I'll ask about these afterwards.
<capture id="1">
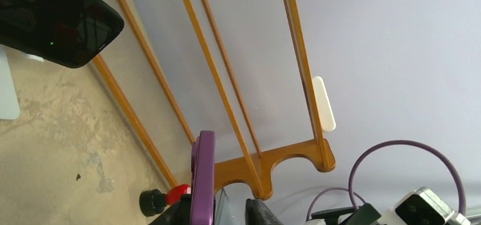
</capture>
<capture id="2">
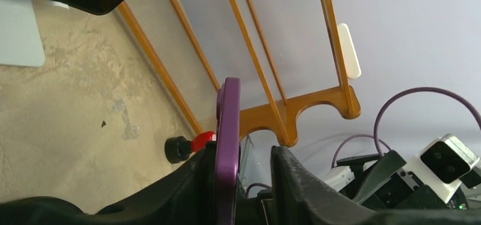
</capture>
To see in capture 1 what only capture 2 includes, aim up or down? down
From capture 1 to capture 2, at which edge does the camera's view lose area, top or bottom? top
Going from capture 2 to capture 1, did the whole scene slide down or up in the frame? down
